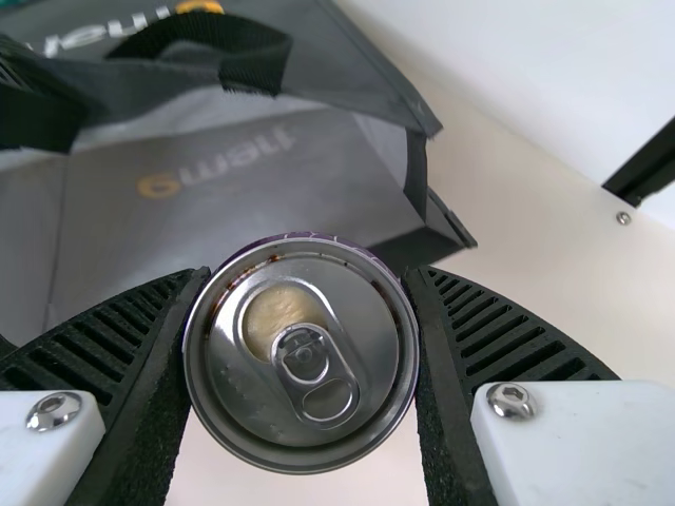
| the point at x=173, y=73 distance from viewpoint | 18 centimeters. |
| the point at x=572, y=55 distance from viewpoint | 35 centimeters. |
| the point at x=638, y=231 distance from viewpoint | 41 centimeters. |
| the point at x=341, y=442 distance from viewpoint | 10 centimeters. |
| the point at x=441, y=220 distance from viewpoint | 31 centimeters. |
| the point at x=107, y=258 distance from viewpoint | 38 centimeters. |
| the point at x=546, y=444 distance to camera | 6 centimeters. |
